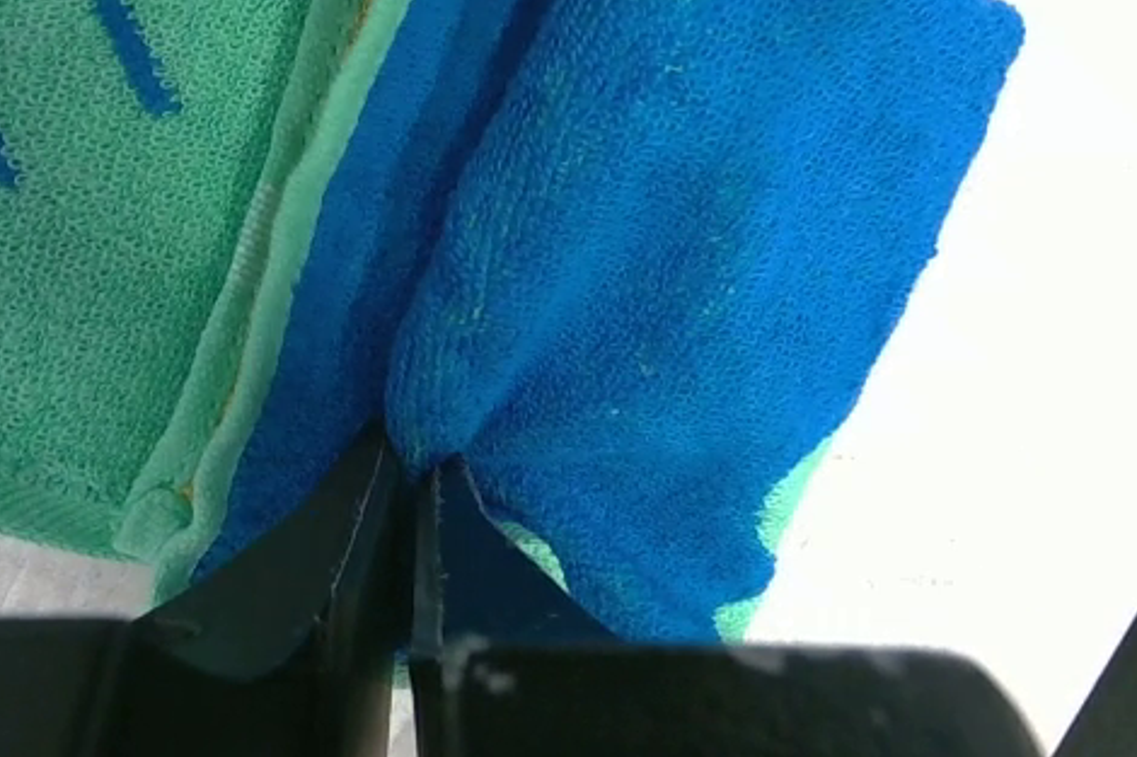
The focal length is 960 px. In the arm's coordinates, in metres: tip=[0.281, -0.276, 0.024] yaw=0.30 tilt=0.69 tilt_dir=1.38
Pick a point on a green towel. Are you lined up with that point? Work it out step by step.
Green towel: pixel (35, 27)
Going straight down, the gripper lands at: (396, 442)
Error right in the picture ~ -0.048 m
Error up in the picture ~ 0.063 m
Picture right, in the arm's axes = (cos(yaw), sin(yaw)) = (cos(0.30), sin(0.30)) = (0.955, 0.296)
Picture up, in the arm's axes = (-sin(yaw), cos(yaw)) = (-0.296, 0.955)
Move = error right * picture right + error up * picture up = -0.048 * (0.955, 0.296) + 0.063 * (-0.296, 0.955) = (-0.064, 0.046) m
Target = tip + move = (0.281, -0.276) + (-0.064, 0.046) = (0.217, -0.230) m
Length of the move = sqrt((-0.064)**2 + 0.046**2) = 0.079 m
Lined up (within 0.02 m)? 0.079 >= 0.02, so no
